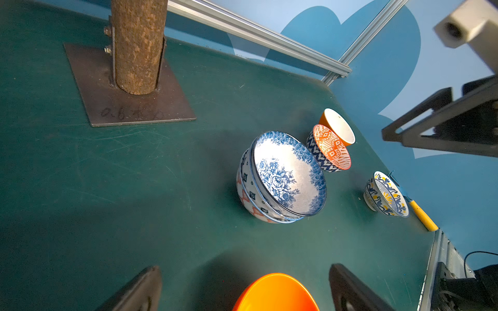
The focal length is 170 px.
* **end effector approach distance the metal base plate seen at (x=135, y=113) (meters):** 0.184
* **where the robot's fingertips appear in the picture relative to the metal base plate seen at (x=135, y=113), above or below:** below
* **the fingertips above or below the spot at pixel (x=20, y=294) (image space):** above
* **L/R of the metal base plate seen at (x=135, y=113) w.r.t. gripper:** left
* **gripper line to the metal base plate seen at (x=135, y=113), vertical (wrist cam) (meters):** 0.041 up
